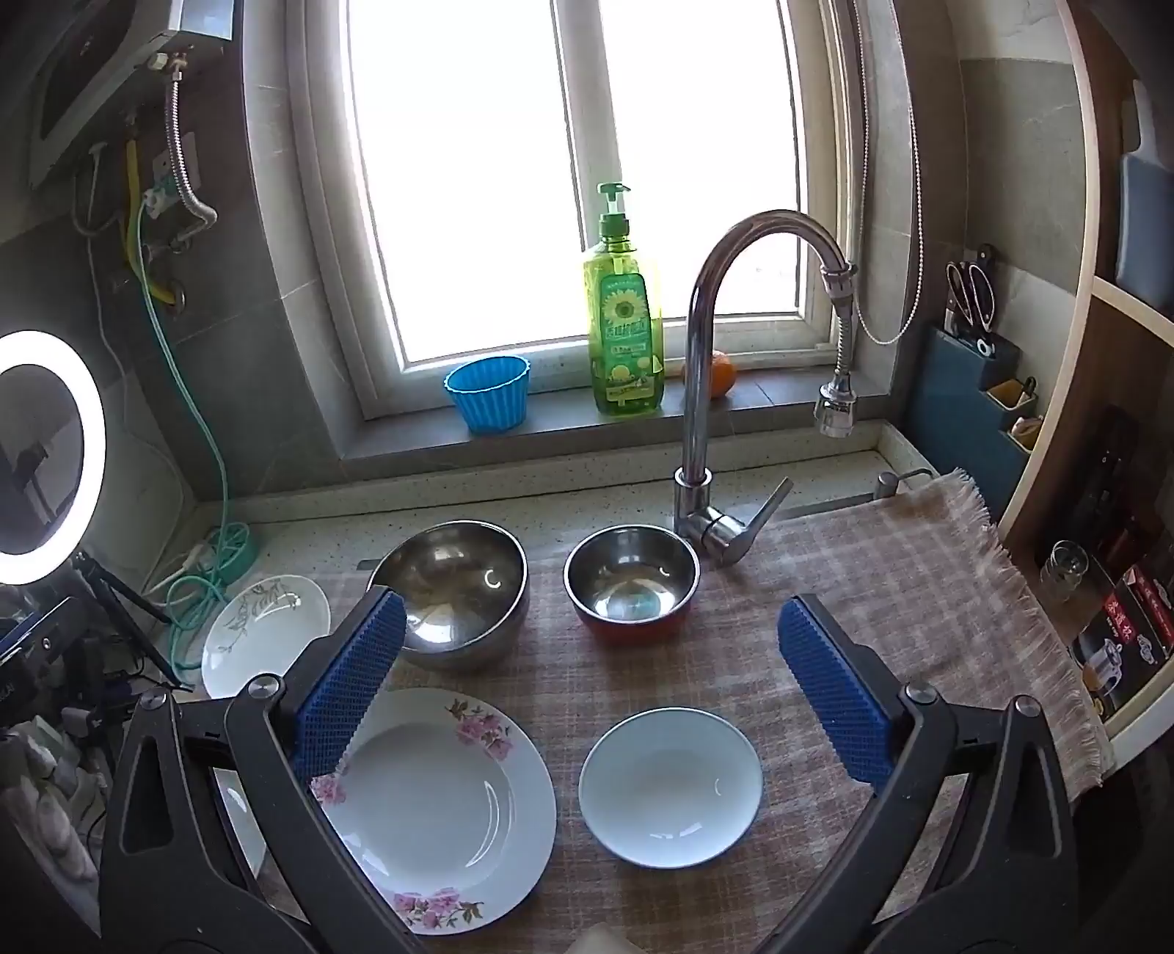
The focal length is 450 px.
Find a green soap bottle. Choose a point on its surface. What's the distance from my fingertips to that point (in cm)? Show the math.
Where the fingertips would meet: at (592, 589), depth ~ 12.9 cm
Green soap bottle: at (624, 323), depth ~ 49.3 cm
Forward = object depth - fingertip depth = 49.3 - 12.9 = 36.4 cm
Right of the fingertips ~ 3.9 cm
Down from the fingertips ~ -19.7 cm
Total distance = sqrt(forward**2 + right**2 + down**2) = sqrt(36.4**2 + 3.9**2 + (-19.7)**2) = 41.6 cm
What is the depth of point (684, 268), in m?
0.621
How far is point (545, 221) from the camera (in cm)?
54.2
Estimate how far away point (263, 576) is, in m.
0.487
